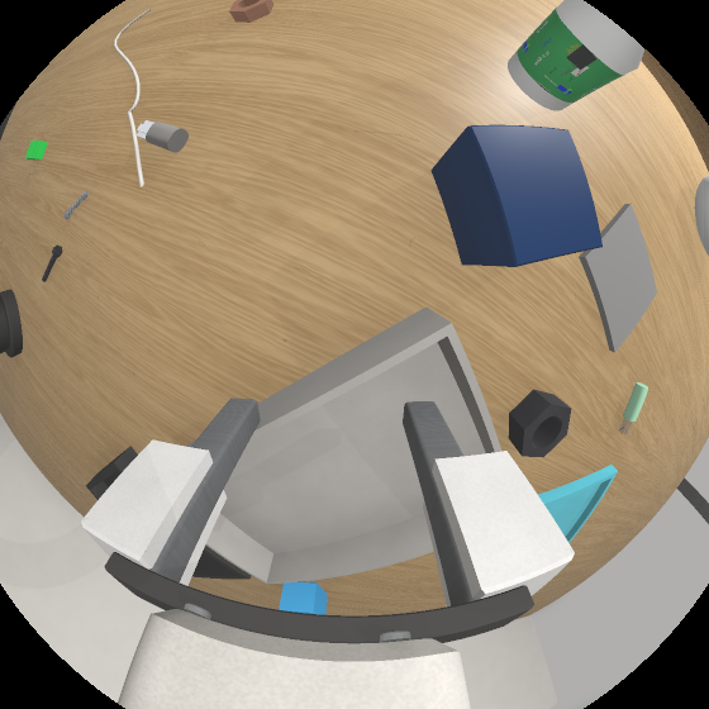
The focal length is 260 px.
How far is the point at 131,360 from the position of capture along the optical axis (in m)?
0.138

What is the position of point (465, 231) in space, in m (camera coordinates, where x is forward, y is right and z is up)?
(0.098, 0.048, 0.053)

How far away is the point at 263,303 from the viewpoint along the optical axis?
126 mm

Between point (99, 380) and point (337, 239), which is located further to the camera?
point (99, 380)

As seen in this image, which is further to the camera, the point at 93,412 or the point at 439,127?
the point at 93,412

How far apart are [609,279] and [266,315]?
21.5cm

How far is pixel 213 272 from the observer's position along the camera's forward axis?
0.121 m

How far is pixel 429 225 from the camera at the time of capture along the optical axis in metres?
0.113

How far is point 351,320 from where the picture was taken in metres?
0.129

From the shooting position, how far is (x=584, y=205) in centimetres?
6.1

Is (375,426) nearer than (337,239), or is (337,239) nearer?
(337,239)

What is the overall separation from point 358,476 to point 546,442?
0.420 ft

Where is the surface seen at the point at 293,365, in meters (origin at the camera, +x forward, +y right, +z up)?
(0.137, -0.033, -0.006)

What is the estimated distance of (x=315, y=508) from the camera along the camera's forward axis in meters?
0.171

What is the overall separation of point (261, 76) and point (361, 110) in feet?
0.219

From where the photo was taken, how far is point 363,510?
0.171m

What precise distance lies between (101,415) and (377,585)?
0.351 m
